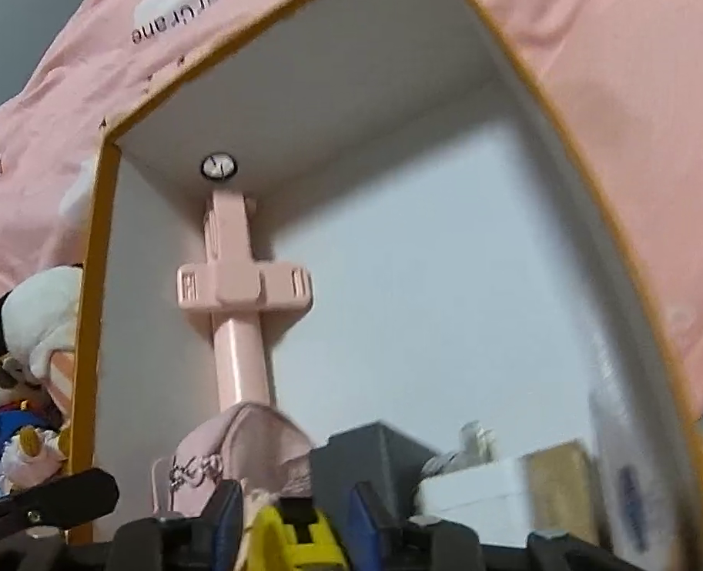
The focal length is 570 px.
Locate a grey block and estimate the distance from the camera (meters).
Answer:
(376, 456), 0.187 meters

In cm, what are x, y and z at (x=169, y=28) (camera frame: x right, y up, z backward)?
(-21.0, 31.6, -62.5)

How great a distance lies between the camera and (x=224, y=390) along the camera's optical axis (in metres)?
0.304

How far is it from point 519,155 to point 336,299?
0.128 meters

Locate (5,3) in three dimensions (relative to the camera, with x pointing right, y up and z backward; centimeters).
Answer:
(-111.2, 99.7, -151.9)

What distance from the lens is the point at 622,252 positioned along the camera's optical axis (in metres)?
0.144

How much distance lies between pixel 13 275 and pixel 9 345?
0.450 ft

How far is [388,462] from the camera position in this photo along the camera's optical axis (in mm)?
185

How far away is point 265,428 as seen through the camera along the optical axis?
9.91 inches

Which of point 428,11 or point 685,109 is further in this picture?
point 428,11

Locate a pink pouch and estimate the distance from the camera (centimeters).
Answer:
[245, 449], 23.0 centimeters

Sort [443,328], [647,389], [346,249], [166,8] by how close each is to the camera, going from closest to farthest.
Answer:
[647,389] < [443,328] < [346,249] < [166,8]

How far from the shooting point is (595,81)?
0.277m

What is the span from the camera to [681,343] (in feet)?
0.673

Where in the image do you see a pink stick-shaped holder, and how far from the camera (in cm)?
(241,295), 31.4 cm

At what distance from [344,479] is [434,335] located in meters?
0.109

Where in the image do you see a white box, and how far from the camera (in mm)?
[476,495], 148 mm

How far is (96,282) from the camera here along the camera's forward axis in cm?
26.5

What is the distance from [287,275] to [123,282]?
9.4cm

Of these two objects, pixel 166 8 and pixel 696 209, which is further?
pixel 166 8

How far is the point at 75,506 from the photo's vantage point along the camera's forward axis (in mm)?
174
